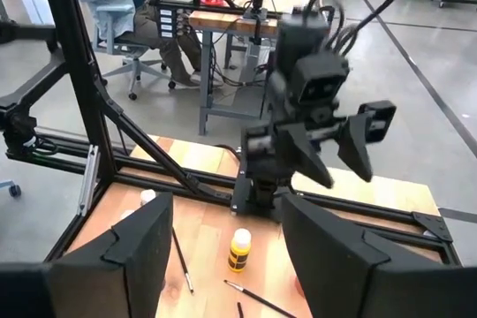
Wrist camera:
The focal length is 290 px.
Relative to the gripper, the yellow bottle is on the right.
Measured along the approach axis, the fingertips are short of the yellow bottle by 0.300 metres.
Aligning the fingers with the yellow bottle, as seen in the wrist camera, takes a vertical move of 0.261 metres down.
